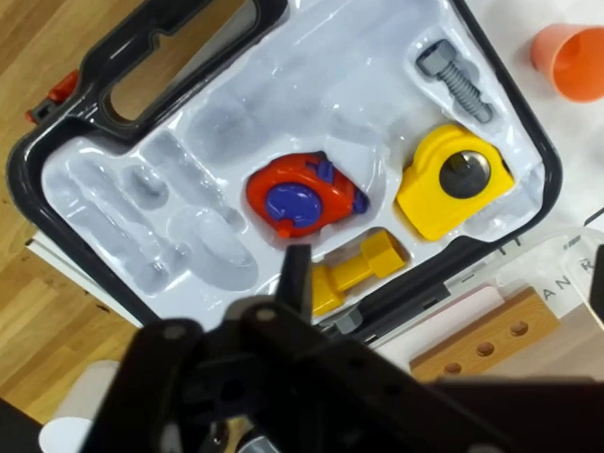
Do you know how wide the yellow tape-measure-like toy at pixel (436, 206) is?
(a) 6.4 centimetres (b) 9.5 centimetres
(a)
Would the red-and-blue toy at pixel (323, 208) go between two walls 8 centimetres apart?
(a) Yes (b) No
(a)
